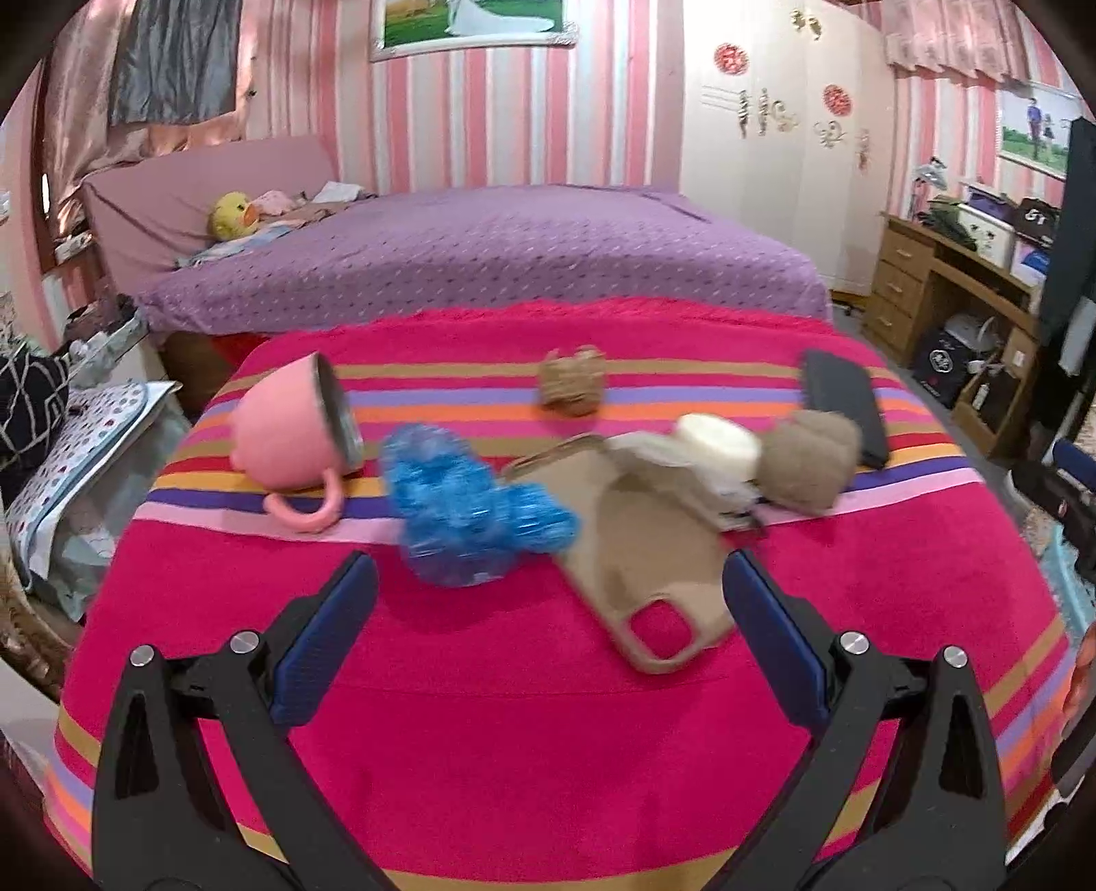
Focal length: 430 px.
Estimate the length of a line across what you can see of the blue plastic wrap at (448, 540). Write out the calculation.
Actual span: about 5.8 cm
Opposite edges: (425, 580), (491, 470)
Span in the image = sqrt((491 - 425)^2 + (580 - 470)^2) = 128 px
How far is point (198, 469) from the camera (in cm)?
23.7
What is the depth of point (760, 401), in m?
0.309
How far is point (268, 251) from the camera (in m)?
1.011
